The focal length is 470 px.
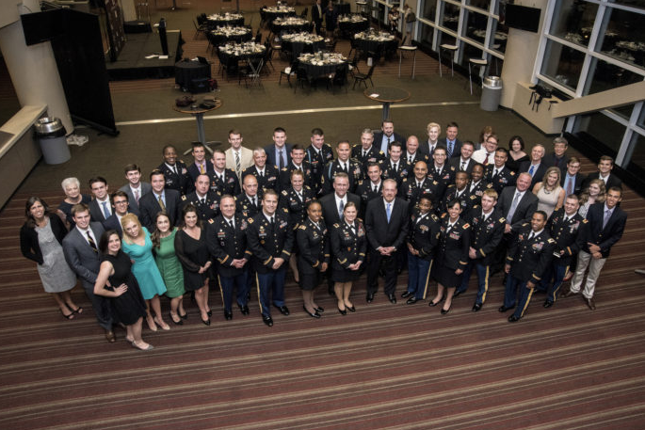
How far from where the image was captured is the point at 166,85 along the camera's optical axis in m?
12.2

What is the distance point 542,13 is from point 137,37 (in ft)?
40.3

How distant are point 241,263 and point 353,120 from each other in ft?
20.8

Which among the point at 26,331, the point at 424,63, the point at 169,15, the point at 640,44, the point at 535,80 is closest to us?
the point at 26,331

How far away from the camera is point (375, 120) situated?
402 inches

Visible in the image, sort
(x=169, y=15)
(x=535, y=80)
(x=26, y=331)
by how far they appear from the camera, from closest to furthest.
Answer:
(x=26, y=331) → (x=535, y=80) → (x=169, y=15)

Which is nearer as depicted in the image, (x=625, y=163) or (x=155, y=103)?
(x=625, y=163)

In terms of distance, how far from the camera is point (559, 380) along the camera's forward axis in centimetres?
430

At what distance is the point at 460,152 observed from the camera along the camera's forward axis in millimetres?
6313

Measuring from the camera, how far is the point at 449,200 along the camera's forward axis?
17.3ft

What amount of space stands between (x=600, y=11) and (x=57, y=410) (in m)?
9.79

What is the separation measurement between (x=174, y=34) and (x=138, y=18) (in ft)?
20.0

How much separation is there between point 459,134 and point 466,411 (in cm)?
659

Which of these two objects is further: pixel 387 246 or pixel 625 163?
pixel 625 163

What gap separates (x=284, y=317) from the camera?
5020 millimetres

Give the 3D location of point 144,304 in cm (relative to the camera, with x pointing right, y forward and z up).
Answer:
(-169, 446, -85)

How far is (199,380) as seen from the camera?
4287mm

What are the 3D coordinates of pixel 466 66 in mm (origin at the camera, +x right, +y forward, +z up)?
(4043, 13236, 4174)

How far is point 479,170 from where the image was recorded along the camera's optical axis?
206 inches

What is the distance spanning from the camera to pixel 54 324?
4931mm

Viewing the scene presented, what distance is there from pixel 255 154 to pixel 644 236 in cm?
531

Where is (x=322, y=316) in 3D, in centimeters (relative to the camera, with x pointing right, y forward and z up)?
(0, 505, -109)

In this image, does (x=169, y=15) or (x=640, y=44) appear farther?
(x=169, y=15)
